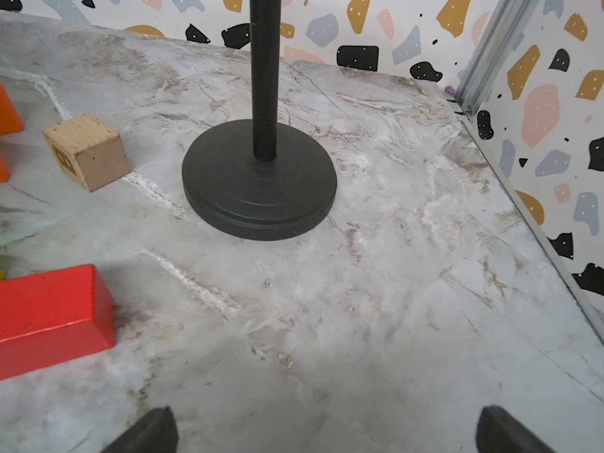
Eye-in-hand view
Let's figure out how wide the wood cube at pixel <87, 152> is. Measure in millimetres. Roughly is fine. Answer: Roughly 41 mm.
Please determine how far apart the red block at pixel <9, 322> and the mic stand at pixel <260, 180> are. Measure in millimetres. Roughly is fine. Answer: Roughly 137 mm.
